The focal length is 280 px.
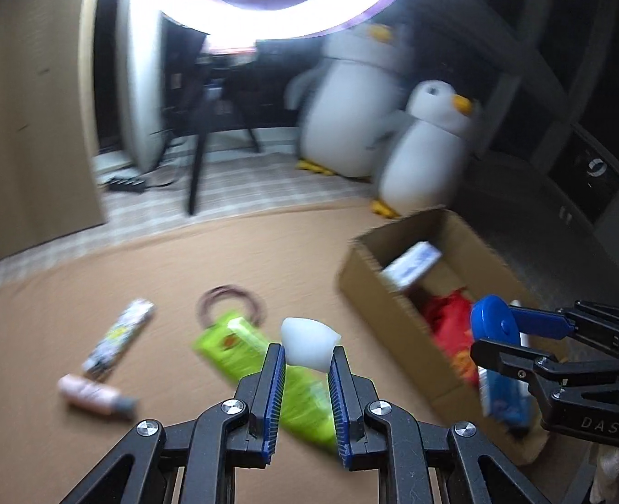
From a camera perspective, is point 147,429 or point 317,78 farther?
point 317,78

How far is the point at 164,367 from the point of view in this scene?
7.59 inches

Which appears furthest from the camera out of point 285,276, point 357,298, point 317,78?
point 317,78

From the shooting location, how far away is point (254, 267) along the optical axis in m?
0.282

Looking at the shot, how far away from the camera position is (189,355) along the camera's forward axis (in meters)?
0.205

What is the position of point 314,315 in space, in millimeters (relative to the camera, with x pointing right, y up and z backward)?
(5, -59, -257)

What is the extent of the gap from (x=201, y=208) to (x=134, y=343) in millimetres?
188

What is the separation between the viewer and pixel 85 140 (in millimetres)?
218

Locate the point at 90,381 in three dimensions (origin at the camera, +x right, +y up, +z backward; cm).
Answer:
(-18.4, -10.3, -16.4)

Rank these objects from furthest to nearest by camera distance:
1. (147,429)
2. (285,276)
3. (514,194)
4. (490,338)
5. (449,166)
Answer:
1. (514,194)
2. (449,166)
3. (285,276)
4. (490,338)
5. (147,429)

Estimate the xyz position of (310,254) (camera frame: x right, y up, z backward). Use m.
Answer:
(0.002, -0.003, -0.310)

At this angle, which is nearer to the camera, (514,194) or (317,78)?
(317,78)

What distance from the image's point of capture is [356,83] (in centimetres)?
34.1

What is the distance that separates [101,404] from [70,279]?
152 millimetres

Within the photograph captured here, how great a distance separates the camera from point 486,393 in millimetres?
160

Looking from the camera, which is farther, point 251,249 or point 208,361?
point 251,249

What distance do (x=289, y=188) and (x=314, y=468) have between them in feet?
1.129

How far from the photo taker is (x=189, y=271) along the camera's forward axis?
10.35 inches

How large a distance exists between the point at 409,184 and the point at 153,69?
0.378 m

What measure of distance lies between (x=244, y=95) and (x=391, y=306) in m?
0.416

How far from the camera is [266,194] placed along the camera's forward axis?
374mm

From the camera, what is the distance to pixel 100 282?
0.751ft

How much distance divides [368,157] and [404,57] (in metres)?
0.171
